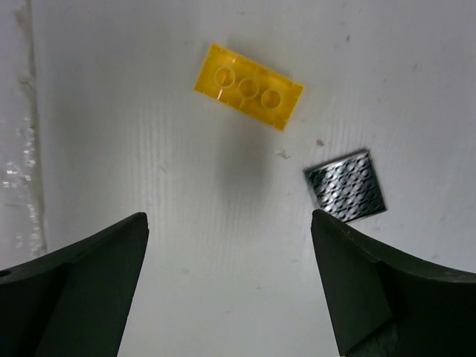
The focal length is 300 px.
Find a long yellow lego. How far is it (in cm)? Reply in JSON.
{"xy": [233, 79], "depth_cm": 18.2}
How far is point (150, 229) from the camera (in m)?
0.230
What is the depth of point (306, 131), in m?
0.207
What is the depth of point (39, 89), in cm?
21.1
